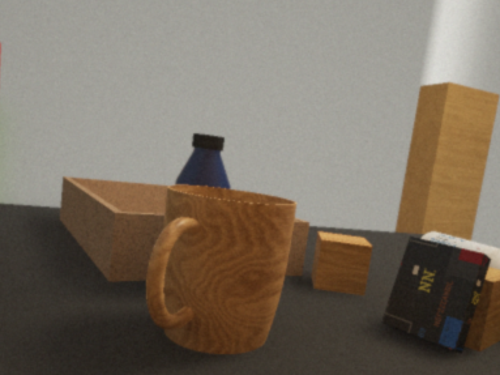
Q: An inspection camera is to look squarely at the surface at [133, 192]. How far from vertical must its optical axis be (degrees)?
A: 90
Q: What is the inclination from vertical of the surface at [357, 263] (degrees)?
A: 0
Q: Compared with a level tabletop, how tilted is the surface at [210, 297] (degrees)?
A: 84
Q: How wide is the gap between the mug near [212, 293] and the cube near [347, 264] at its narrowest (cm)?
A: 13.8
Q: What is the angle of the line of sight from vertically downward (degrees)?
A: 86
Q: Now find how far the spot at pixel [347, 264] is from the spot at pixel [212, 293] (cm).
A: 24.3
